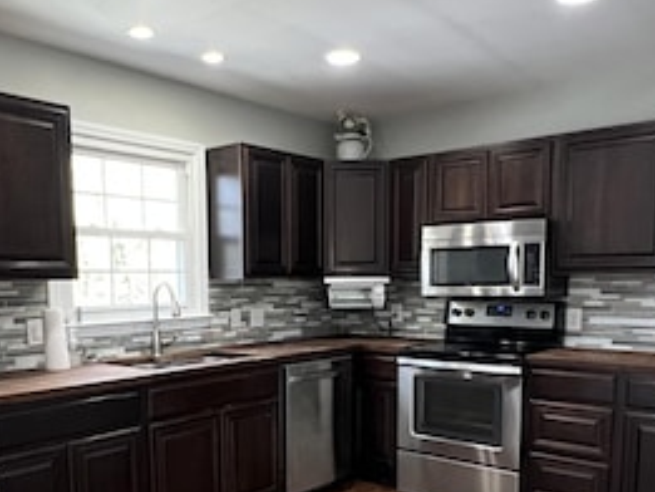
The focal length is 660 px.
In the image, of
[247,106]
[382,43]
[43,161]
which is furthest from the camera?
[247,106]

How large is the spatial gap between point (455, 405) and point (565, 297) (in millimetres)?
988

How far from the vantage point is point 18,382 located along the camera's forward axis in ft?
9.10

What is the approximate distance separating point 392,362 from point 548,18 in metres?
2.05

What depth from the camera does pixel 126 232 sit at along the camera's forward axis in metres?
3.78

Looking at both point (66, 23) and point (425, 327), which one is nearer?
point (66, 23)

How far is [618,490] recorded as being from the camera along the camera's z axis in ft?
10.8

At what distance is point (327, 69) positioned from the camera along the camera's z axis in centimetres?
391

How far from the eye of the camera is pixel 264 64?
378cm

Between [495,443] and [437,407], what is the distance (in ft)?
1.30

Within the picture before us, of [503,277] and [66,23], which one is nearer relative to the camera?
[66,23]

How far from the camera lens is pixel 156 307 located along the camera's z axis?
373 centimetres

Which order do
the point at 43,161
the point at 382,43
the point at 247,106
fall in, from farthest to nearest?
the point at 247,106 → the point at 382,43 → the point at 43,161

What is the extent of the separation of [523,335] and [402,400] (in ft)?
2.83

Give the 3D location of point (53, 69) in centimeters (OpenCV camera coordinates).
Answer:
(-136, -84, 341)

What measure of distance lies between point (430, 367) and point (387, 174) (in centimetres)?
141

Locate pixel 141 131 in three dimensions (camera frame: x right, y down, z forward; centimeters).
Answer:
(-105, -60, 382)

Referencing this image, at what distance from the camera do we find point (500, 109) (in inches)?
181

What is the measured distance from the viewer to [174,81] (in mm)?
4034

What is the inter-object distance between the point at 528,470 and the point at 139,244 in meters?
2.54

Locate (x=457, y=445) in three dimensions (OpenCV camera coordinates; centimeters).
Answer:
(75, 118, 376)

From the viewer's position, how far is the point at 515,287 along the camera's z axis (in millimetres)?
3935

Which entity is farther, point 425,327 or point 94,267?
point 425,327
